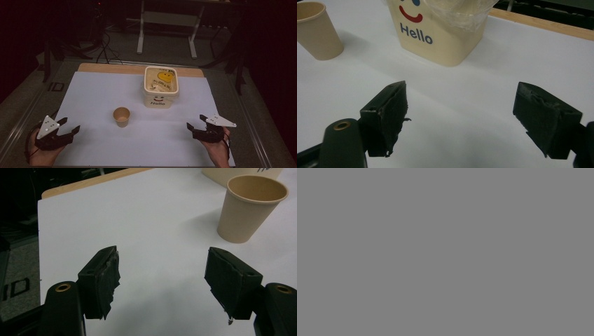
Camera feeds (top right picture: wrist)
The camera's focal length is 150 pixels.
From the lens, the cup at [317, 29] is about 0.246 m away.
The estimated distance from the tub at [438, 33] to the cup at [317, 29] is 0.200 m.
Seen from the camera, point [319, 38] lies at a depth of 0.256 m.
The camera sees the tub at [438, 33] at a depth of 0.226 m.
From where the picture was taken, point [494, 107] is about 0.223 m away.
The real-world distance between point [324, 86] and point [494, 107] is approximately 0.276 m.
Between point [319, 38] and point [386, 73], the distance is 0.123 m.
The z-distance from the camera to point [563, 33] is 0.355 m.
